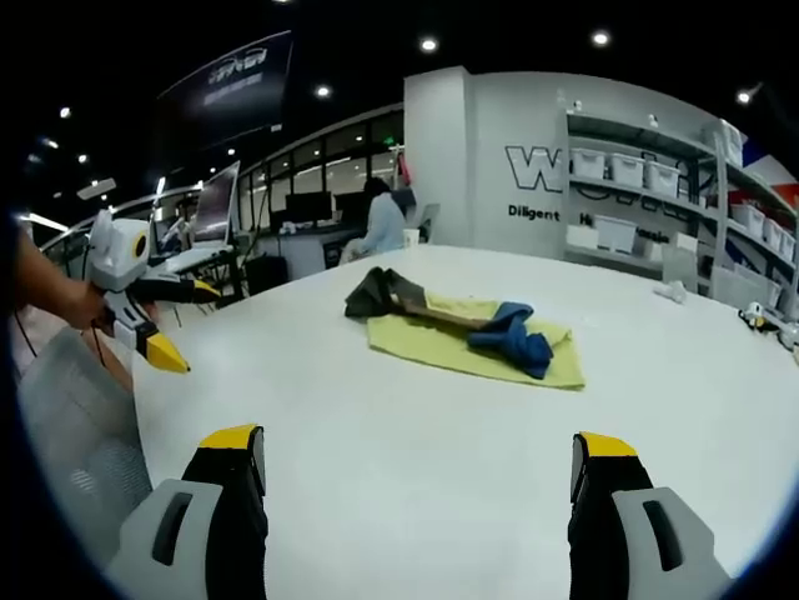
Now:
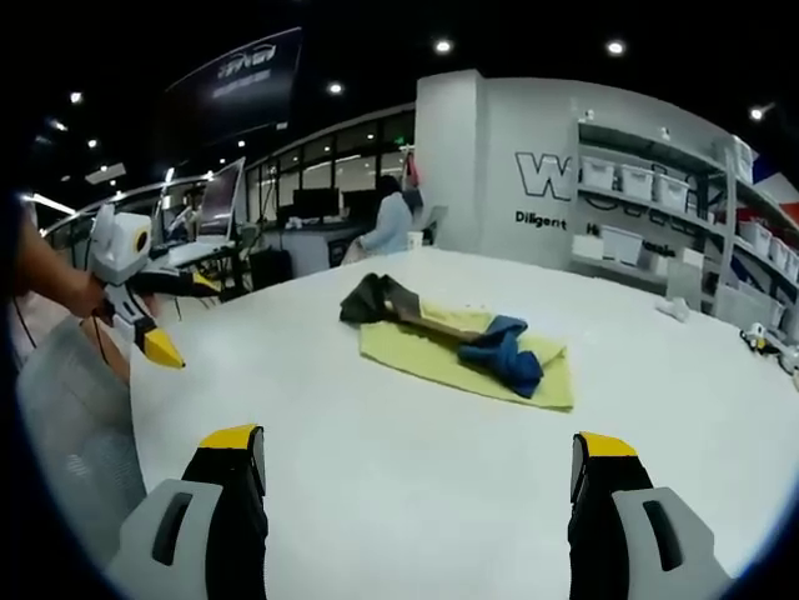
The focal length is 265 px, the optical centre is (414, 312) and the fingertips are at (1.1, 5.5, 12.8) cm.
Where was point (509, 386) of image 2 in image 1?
[520, 368]
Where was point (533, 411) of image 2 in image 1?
[544, 392]
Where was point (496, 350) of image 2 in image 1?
[505, 335]
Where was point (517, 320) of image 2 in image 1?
[523, 305]
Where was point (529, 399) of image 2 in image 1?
[541, 380]
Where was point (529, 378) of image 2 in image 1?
[539, 360]
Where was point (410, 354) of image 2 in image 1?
[418, 344]
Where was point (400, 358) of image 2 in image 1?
[409, 348]
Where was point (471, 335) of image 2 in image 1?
[478, 322]
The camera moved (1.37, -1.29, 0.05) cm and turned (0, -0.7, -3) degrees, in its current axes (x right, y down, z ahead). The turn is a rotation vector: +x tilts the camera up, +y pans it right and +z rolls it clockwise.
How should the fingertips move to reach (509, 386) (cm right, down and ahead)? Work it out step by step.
In image 1: (520, 368)
Lens distortion: small
With the camera's turn undone = (520, 368) rotated by (0, 0.7, 3) degrees = (521, 374)
Parallax in x = 521 − 509 = 12 px
Pixels from centre = 521 − 414 = 107 px
Depth = (focal length × move right − pixels from centre × move ahead) ÷ parallax = (265 × 1.37 − 107 × 0.05) ÷ 12 = (363.05 − 5.35) ÷ 12 = 357.7 ÷ 12 = 29.8 cm
Right of the camera ≈ 11.5 cm
Down from the camera ≈ 9.0 cm
Offset = (right, down, depth) − fingertips = (11.5, 9.0, 29.8) − (1.1, 5.5, 12.8) = (10.4, 3.5, 17.0) cm
Would closing now pinch that exact spot? no
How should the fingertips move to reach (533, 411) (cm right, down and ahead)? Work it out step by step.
In image 1: (544, 392)
Lens distortion: too large to triangulate
Estimated depth ≈ 25.3 cm
Right of the camera ≈ 13.0 cm
Down from the camera ≈ 10.8 cm
Offset = (right, down, depth) − fingertips = (13.0, 10.8, 25.3) − (1.1, 5.5, 12.8) = (11.9, 5.3, 12.5) cm
Would closing now pinch that exact spot? no
